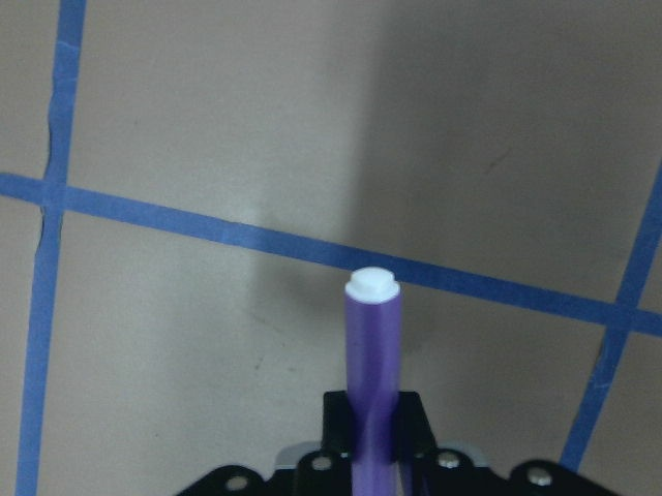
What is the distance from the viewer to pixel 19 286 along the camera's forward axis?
0.201 m

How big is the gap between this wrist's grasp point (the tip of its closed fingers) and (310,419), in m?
0.060

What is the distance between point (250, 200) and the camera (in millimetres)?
193

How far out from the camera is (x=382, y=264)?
198mm

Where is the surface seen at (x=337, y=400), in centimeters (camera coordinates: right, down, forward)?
(0.1, 4.7, 14.9)

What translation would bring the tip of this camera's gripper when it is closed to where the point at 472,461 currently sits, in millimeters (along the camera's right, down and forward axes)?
(21, -7, -46)

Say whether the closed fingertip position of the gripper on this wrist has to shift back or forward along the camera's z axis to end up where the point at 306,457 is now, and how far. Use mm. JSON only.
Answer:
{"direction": "back", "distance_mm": 44}

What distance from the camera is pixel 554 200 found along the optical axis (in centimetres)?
19.2

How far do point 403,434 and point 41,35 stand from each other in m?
0.192

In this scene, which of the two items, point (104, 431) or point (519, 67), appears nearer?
point (519, 67)

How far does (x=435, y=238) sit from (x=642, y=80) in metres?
0.098

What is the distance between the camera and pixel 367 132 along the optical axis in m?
0.187

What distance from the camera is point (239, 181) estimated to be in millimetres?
192

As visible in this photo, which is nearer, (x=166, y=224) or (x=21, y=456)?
(x=166, y=224)

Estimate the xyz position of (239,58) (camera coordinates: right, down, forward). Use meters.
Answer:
(-0.036, -0.073, 0.182)

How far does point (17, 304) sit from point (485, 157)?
203 millimetres

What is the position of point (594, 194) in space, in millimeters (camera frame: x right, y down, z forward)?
(104, -22, 192)

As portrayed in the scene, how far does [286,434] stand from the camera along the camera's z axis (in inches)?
8.46

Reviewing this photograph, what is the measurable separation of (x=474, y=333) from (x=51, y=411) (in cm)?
19.0

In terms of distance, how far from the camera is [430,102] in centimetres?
18.5

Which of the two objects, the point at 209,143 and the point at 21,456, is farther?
the point at 21,456

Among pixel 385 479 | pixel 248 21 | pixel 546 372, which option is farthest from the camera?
pixel 546 372

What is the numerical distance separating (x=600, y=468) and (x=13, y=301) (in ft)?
0.882

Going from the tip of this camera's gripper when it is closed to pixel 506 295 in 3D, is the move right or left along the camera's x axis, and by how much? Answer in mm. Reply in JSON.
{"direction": "right", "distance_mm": 60}

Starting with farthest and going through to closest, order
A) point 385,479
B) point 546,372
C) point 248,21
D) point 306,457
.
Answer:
point 546,372 → point 248,21 → point 385,479 → point 306,457

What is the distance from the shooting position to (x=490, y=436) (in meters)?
0.214

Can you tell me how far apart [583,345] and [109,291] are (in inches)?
7.98
